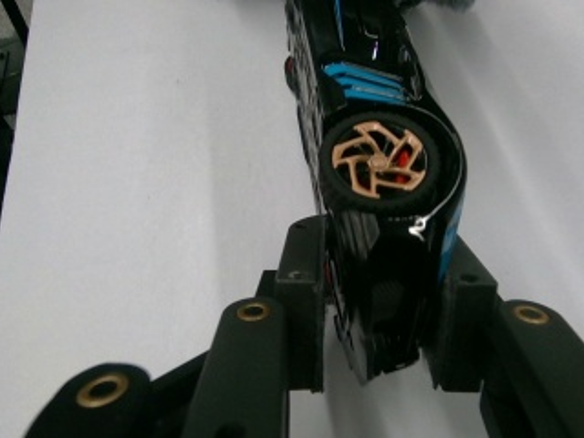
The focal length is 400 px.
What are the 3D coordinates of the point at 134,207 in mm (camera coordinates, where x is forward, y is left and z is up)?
(146, 55, 4)

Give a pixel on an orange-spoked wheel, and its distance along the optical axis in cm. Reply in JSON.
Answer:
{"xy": [378, 161], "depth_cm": 7.2}

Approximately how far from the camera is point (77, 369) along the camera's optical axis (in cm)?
12.1

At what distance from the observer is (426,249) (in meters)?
0.068

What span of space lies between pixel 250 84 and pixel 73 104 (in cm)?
7.4

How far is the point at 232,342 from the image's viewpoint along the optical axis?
2.49 inches

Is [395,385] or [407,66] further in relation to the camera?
[395,385]

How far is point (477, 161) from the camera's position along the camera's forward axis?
0.460ft

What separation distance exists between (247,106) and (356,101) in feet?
0.300

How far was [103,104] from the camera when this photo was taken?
0.561ft

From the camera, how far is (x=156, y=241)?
13.8 centimetres

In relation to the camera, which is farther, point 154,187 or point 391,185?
point 154,187

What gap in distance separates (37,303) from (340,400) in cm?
10.0

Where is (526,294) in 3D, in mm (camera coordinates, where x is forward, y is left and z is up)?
(116, -73, -24)

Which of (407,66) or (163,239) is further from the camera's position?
(163,239)

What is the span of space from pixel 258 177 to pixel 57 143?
0.083 metres

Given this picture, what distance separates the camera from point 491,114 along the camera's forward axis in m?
0.150

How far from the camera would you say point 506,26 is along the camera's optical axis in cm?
17.1

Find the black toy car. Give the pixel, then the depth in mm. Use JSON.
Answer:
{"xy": [371, 110], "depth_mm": 78}
